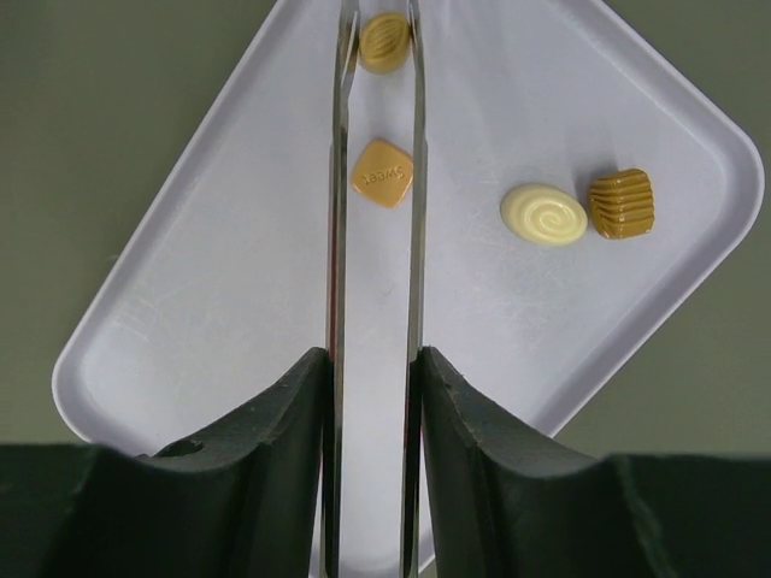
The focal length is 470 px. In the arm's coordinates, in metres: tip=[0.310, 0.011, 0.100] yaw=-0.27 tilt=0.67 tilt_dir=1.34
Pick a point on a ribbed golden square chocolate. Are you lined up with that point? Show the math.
Ribbed golden square chocolate: pixel (622, 210)
Going straight down, the gripper lands at: (381, 298)
Error right in the picture: about 0.102 m
Error up in the picture: about 0.045 m
Picture right, in the arm's axes = (cos(yaw), sin(yaw)) = (cos(-0.27), sin(-0.27)) = (0.964, -0.267)
Picture up, in the arm's axes = (-sin(yaw), cos(yaw)) = (0.267, 0.964)
Move = error right * picture right + error up * picture up = 0.102 * (0.964, -0.267) + 0.045 * (0.267, 0.964) = (0.110, 0.016) m
New position = tip + move = (0.310, 0.011) + (0.110, 0.016) = (0.420, 0.027) m
Length of the move = sqrt(0.110^2 + 0.016^2) = 0.111 m
Lined up (within 0.02 m)? 0.111 >= 0.02, so no
